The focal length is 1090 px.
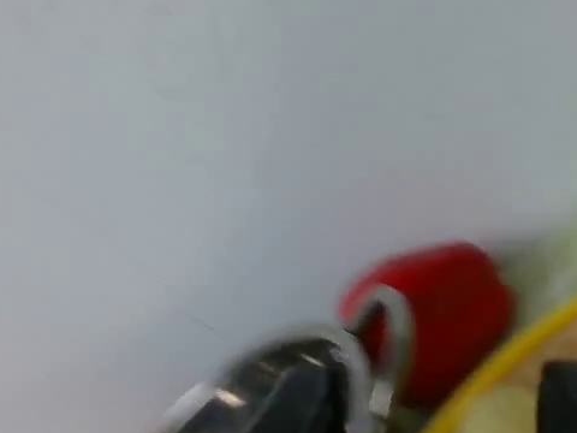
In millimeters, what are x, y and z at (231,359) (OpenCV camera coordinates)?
(-34, 87, 677)

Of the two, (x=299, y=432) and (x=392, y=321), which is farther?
(x=392, y=321)

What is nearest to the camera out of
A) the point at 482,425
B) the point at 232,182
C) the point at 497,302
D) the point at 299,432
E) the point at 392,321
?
the point at 299,432

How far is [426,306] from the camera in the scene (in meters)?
0.551

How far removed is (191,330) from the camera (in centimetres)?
67.1

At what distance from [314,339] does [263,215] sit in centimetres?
9.4

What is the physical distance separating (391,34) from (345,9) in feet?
0.091

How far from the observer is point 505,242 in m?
0.622

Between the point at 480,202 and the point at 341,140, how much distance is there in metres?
0.087

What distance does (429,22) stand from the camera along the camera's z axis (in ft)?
1.859

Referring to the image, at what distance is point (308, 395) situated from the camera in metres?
0.107

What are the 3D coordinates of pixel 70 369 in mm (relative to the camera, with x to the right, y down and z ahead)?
(-132, 93, 691)

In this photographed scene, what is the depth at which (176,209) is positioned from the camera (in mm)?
634

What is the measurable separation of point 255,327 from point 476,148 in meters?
0.176

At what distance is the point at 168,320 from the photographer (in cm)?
66.9

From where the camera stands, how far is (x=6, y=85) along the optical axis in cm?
60.8

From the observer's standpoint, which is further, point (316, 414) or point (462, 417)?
point (462, 417)
